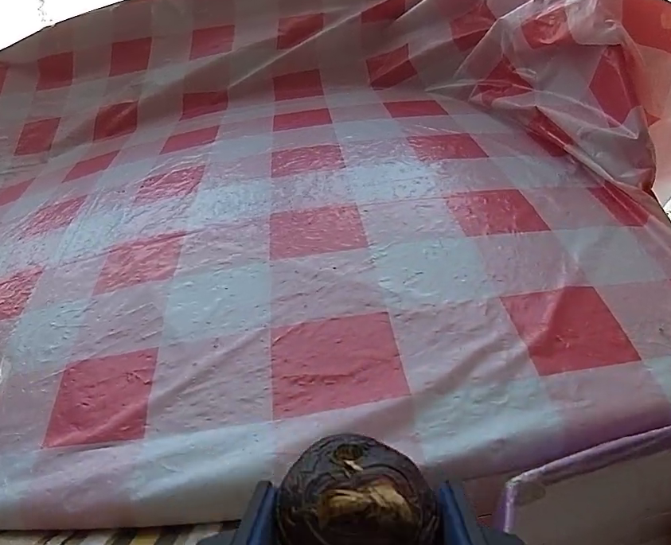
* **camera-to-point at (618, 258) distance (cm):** 26.1
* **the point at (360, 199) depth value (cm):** 33.1
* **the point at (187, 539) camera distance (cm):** 15.5
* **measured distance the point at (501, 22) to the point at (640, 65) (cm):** 16.3
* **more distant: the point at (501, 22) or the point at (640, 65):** point at (501, 22)
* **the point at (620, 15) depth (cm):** 29.4
